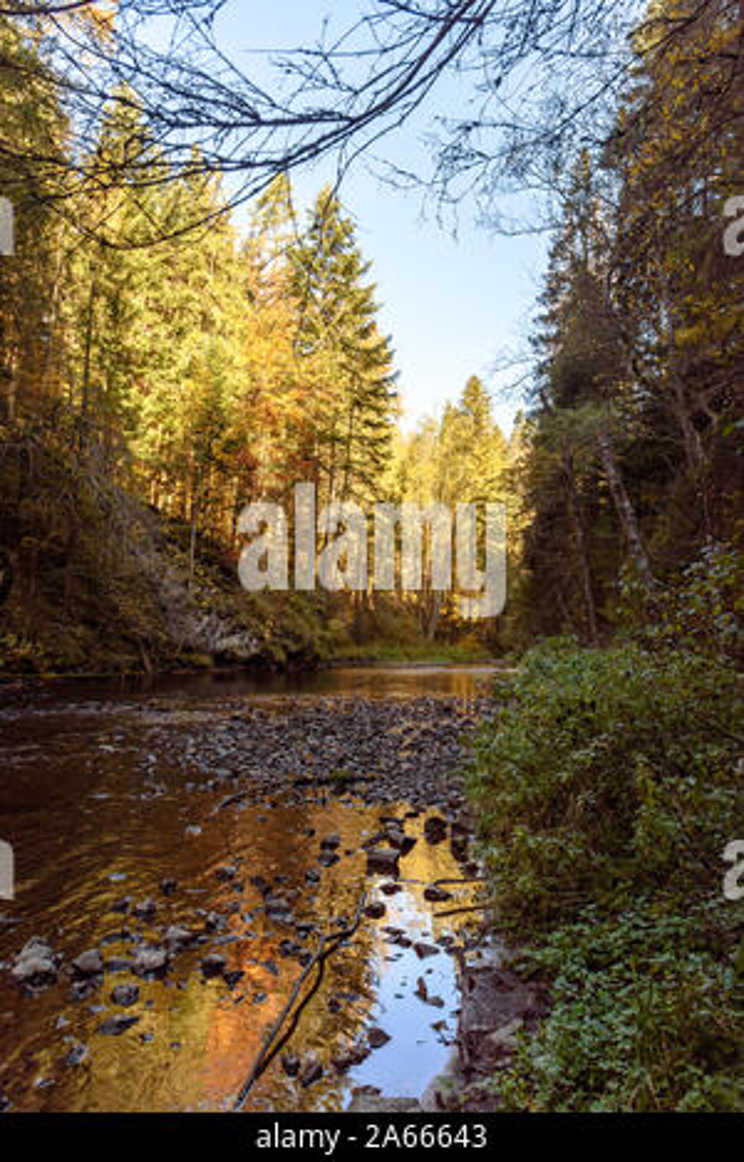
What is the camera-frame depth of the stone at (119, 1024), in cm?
269.7
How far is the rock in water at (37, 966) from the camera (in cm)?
306.3
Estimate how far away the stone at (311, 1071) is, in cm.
246.8
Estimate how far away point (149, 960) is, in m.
3.178
